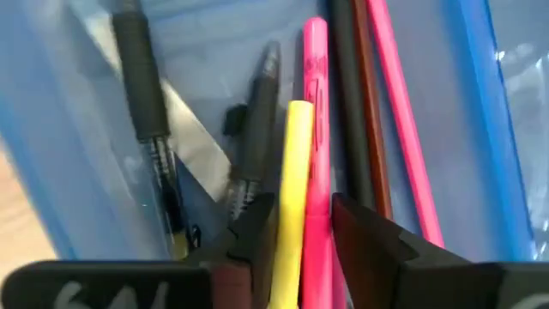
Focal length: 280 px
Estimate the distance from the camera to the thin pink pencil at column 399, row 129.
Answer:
4.6 inches.
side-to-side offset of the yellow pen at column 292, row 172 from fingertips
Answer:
Left: 0.2 inches.
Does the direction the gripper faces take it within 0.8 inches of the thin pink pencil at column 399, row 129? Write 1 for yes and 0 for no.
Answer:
0
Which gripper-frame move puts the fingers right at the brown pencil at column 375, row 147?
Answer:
Right: 1.1 inches, up: 0.8 inches, forward: 0.3 inches.
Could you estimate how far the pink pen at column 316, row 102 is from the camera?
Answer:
3.9 inches.
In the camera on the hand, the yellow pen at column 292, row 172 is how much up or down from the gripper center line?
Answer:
Up: 0.7 inches.
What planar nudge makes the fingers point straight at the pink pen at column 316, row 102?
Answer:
Right: 0.2 inches, up: 1.5 inches.
